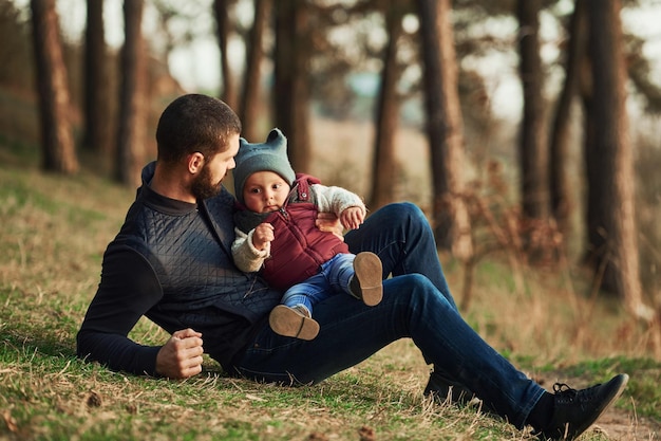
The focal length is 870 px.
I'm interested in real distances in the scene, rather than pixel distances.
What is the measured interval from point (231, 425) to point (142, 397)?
43cm

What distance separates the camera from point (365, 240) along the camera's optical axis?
4.16 metres

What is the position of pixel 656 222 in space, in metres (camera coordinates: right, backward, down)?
(5.71, -15.18, 0.04)

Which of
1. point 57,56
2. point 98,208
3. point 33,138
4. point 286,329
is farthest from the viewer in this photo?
point 33,138

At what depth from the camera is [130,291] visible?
11.3 ft

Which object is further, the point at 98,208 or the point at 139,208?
the point at 98,208

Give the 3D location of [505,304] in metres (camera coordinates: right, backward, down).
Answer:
(1.80, -8.90, 0.86)

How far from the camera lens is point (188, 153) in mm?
3598

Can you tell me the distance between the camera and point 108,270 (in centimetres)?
351

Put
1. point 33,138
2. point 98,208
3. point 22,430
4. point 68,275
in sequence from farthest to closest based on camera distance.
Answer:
point 33,138 → point 98,208 → point 68,275 → point 22,430

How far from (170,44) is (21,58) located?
165 inches

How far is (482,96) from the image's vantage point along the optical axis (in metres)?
9.12

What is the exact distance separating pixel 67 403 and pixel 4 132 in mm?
16373

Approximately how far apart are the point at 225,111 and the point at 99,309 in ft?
3.18

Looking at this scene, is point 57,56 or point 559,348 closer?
point 559,348

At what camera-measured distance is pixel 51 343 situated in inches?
165

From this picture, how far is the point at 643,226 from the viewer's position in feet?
49.4

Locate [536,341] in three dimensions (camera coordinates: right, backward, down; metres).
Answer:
(1.84, -7.73, 1.07)

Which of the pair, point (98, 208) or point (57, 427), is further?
point (98, 208)

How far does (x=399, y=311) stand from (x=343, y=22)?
47.4 ft

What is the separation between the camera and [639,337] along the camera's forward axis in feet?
25.6

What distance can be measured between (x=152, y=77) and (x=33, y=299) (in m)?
22.9

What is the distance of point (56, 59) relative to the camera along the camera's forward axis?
1439cm
